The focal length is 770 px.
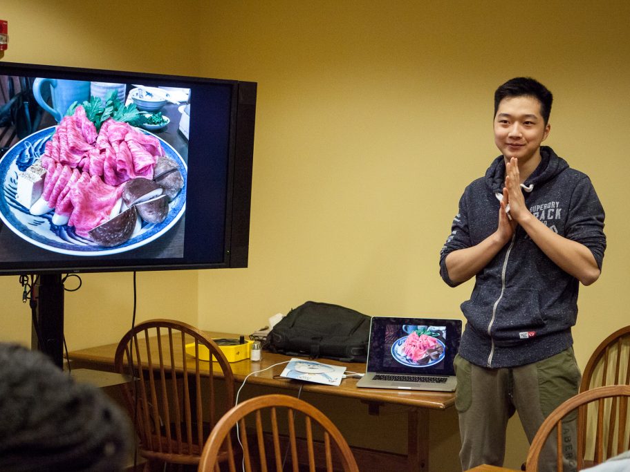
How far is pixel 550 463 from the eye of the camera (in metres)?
2.19

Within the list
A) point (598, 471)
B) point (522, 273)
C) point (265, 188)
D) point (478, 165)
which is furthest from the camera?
point (265, 188)

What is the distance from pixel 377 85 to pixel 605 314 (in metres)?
1.44

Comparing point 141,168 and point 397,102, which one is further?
point 397,102

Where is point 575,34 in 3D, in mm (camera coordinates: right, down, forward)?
(1072, -830, 3155)

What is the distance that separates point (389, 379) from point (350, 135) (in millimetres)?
1317

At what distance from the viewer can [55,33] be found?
11.0 ft

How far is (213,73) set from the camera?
13.4 ft

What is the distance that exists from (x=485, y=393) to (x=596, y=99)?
1.46 m

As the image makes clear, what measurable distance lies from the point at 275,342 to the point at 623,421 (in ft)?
5.73

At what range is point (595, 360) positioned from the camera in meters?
3.00

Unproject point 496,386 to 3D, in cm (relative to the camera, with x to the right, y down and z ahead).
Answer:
(54, 45, 229)

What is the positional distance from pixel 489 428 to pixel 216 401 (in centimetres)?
207

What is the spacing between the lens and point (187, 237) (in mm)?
2583

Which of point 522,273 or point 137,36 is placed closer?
point 522,273

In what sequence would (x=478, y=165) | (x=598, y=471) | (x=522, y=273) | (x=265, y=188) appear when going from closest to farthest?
(x=598, y=471)
(x=522, y=273)
(x=478, y=165)
(x=265, y=188)

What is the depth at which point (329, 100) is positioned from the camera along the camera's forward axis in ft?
12.3

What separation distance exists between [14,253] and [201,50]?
2133 mm

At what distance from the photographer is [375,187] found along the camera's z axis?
363 cm

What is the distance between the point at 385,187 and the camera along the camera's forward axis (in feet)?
11.8

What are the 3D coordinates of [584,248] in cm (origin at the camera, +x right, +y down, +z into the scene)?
(76, 4, 217)

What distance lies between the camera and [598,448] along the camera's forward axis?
1814mm

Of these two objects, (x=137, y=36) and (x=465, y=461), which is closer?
(x=465, y=461)
